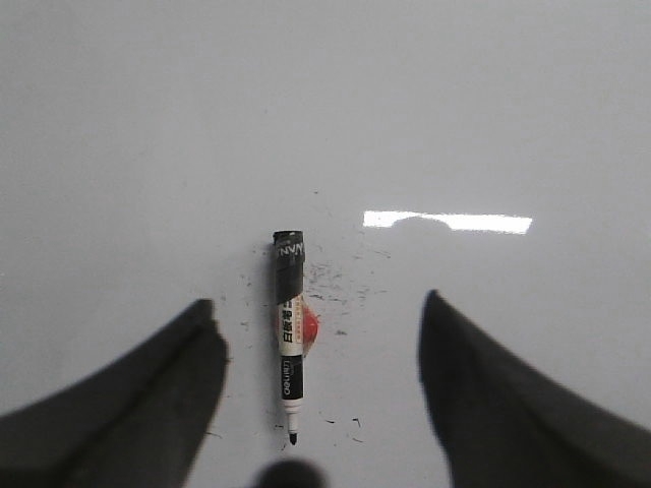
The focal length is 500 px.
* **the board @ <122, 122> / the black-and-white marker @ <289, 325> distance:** 18.4 cm
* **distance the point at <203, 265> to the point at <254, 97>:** 12.5 cm
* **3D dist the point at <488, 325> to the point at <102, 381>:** 31.0 cm
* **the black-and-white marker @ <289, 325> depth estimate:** 32.4 cm
